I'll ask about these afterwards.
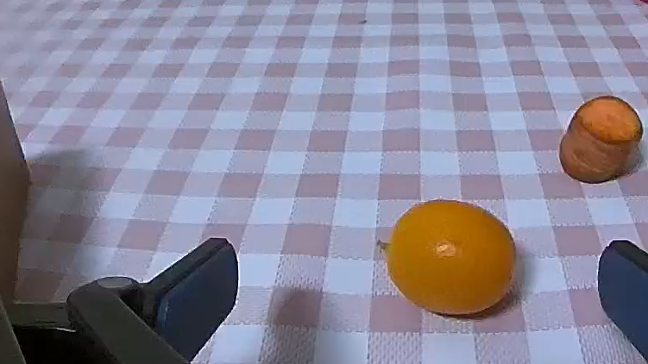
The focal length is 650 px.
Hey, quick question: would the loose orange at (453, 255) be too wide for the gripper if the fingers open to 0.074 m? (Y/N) N
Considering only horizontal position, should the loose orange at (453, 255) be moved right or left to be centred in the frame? left
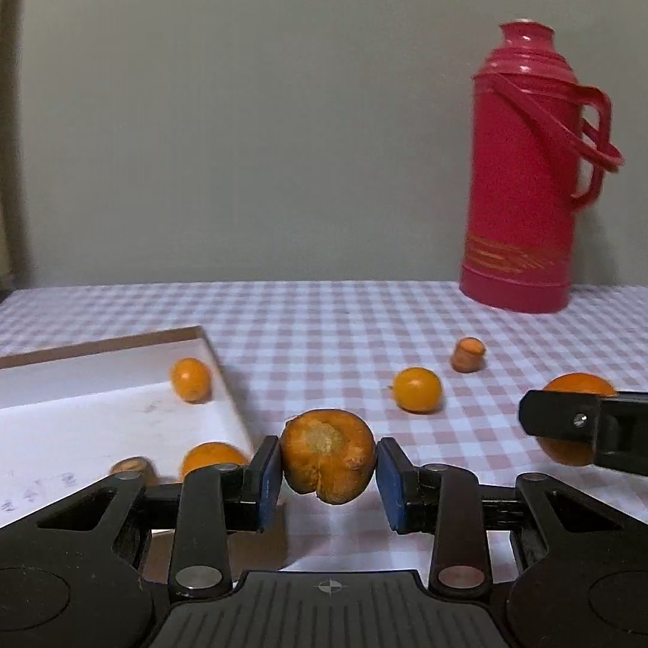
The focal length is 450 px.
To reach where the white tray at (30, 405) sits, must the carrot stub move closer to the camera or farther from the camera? farther
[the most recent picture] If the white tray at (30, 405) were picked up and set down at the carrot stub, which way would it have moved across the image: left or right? right
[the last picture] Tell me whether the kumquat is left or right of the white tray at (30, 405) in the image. right
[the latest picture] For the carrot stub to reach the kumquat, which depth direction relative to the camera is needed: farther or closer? farther
